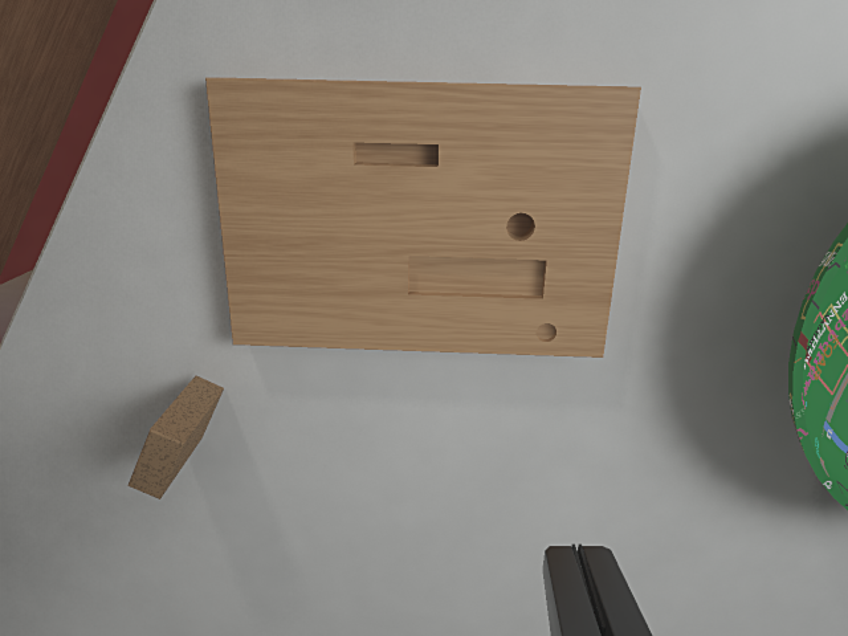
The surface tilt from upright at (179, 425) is 0 deg.
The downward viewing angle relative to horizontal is 68 deg.
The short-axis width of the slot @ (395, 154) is 0.010 metres.
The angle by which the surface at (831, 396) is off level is 38 deg.
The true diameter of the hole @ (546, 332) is 0.010 metres.
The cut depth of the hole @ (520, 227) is 0.011 metres.
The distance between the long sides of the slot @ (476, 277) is 0.019 metres.
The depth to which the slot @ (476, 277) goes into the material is 0.005 metres.
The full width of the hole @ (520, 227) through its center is 0.013 metres.
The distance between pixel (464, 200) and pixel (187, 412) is 0.173 metres.
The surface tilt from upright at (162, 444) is 89 deg.
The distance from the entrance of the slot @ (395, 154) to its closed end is 0.009 metres.
